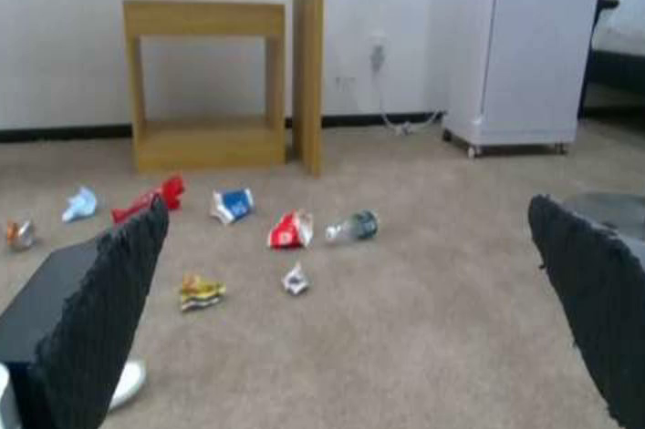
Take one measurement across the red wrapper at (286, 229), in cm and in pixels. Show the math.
Real size ≈ 11.4 cm
Edges: (272, 229), (312, 229)
Size in the image = 312 − 272 = 40 px
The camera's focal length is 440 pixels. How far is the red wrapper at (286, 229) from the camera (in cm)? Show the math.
Depth = focal length × real size / size in the image = 440 × 11.4 / 40 = 125.4 cm
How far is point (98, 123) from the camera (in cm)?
202.1
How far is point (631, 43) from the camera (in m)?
2.37
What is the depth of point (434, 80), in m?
2.43
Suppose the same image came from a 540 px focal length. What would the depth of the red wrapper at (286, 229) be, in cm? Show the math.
Depth = focal length × real size / size in the image = 540 × 11.4 / 40 = 153.9 cm
